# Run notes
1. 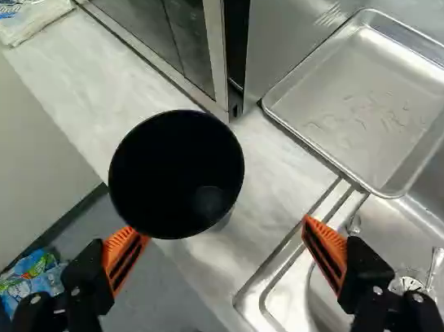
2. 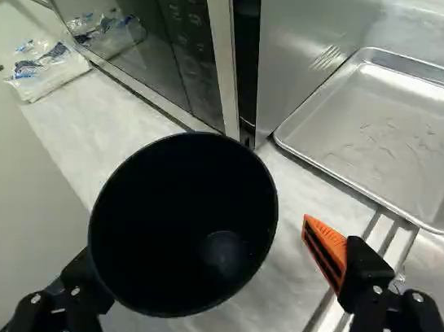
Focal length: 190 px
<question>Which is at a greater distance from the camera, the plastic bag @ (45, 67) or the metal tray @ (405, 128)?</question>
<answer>the plastic bag</answer>
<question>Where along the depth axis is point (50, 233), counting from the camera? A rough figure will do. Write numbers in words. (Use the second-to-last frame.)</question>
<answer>one hundred five centimetres</answer>
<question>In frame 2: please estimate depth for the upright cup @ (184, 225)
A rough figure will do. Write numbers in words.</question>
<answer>seventeen centimetres</answer>
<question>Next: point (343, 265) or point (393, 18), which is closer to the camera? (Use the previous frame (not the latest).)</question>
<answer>point (343, 265)</answer>
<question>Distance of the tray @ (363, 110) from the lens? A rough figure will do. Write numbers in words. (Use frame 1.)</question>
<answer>thirty-one centimetres</answer>
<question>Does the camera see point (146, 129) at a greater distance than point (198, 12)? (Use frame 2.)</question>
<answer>yep</answer>
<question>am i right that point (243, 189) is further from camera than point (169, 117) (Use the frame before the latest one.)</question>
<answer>yep</answer>
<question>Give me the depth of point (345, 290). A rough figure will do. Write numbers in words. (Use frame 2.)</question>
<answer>eleven centimetres</answer>
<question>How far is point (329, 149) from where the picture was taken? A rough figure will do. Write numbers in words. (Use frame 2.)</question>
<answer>twenty-eight centimetres</answer>
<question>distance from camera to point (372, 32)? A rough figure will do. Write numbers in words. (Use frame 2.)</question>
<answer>thirty-seven centimetres</answer>
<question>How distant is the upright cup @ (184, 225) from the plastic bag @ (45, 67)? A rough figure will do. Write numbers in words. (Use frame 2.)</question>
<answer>fifty-one centimetres</answer>
